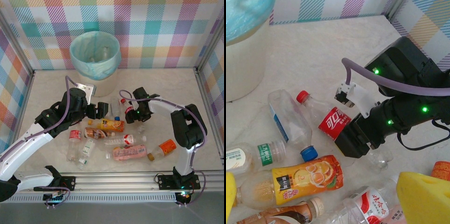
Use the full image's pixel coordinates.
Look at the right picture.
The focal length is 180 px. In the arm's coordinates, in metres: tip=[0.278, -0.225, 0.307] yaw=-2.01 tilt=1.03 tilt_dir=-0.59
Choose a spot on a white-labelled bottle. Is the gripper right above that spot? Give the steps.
White-labelled bottle: at (229, 161)
Spot straight below the gripper: (278, 211)
Gap right in the picture ~ -0.088 m
Gap up in the picture ~ 0.071 m
Picture right, in the arm's axes = (cos(yaw), sin(yaw)) = (cos(-2.01), sin(-2.01)) = (-0.425, -0.905)
Picture up, in the arm's axes = (-sin(yaw), cos(yaw)) = (0.905, -0.425)
Move = gap right * picture right + gap up * picture up = -0.088 * (-0.425, -0.905) + 0.071 * (0.905, -0.425) = (0.102, 0.049) m
Target = tip + move = (0.278, -0.225) + (0.102, 0.049) = (0.380, -0.176) m
Length of the move = sqrt(0.102**2 + 0.049**2) = 0.113 m
Lined up (within 0.02 m)? 0.113 >= 0.02, so no
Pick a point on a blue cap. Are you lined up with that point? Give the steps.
Blue cap: at (309, 154)
Spot straight below the gripper: (278, 211)
Gap right in the picture ~ 0.050 m
Gap up in the picture ~ 0.100 m
Picture right, in the arm's axes = (cos(yaw), sin(yaw)) = (cos(-2.01), sin(-2.01)) = (-0.425, -0.905)
Picture up, in the arm's axes = (-sin(yaw), cos(yaw)) = (0.905, -0.425)
Move = gap right * picture right + gap up * picture up = 0.050 * (-0.425, -0.905) + 0.100 * (0.905, -0.425) = (0.069, -0.088) m
Target = tip + move = (0.278, -0.225) + (0.069, -0.088) = (0.347, -0.313) m
Length of the move = sqrt(0.069**2 + (-0.088)**2) = 0.112 m
Lined up (within 0.02 m)? 0.112 >= 0.02, so no
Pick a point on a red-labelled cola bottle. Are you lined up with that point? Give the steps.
Red-labelled cola bottle: at (331, 122)
Spot straight below the gripper: (278, 211)
Gap right in the picture ~ 0.089 m
Gap up in the picture ~ 0.160 m
Picture right, in the arm's axes = (cos(yaw), sin(yaw)) = (cos(-2.01), sin(-2.01)) = (-0.425, -0.905)
Picture up, in the arm's axes = (-sin(yaw), cos(yaw)) = (0.905, -0.425)
Move = gap right * picture right + gap up * picture up = 0.089 * (-0.425, -0.905) + 0.160 * (0.905, -0.425) = (0.107, -0.149) m
Target = tip + move = (0.278, -0.225) + (0.107, -0.149) = (0.385, -0.374) m
Length of the move = sqrt(0.107**2 + (-0.149)**2) = 0.183 m
Lined up (within 0.02 m)? 0.183 >= 0.02, so no
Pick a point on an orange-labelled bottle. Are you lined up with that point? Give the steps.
Orange-labelled bottle: at (308, 177)
Spot straight below the gripper: (278, 211)
Gap right in the picture ~ 0.045 m
Gap up in the picture ~ 0.052 m
Picture right, in the arm's axes = (cos(yaw), sin(yaw)) = (cos(-2.01), sin(-2.01)) = (-0.425, -0.905)
Picture up, in the arm's axes = (-sin(yaw), cos(yaw)) = (0.905, -0.425)
Move = gap right * picture right + gap up * picture up = 0.045 * (-0.425, -0.905) + 0.052 * (0.905, -0.425) = (0.028, -0.063) m
Target = tip + move = (0.278, -0.225) + (0.028, -0.063) = (0.306, -0.288) m
Length of the move = sqrt(0.028**2 + (-0.063)**2) = 0.069 m
Lined up (within 0.02 m)? 0.069 >= 0.02, so no
